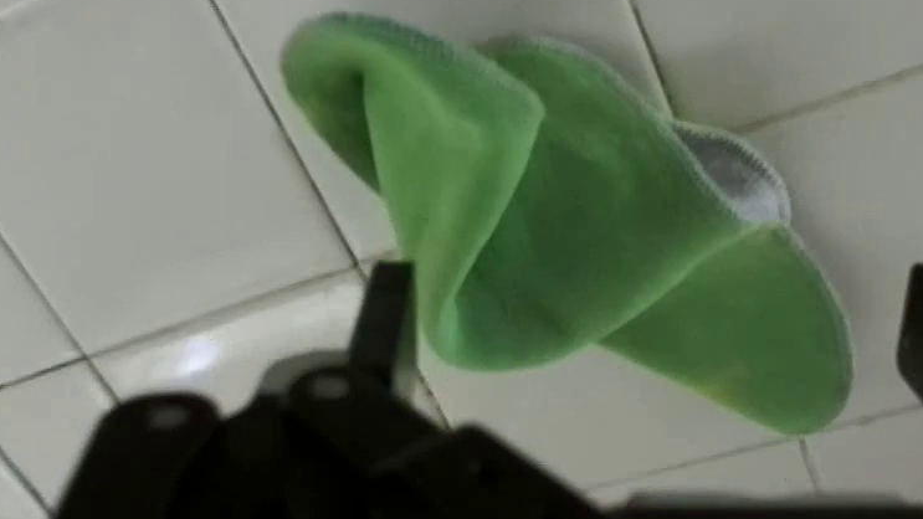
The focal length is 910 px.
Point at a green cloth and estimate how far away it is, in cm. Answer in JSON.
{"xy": [590, 212], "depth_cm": 24.1}
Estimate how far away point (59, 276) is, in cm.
31.1
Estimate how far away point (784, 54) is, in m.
0.251
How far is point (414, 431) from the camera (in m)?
0.102
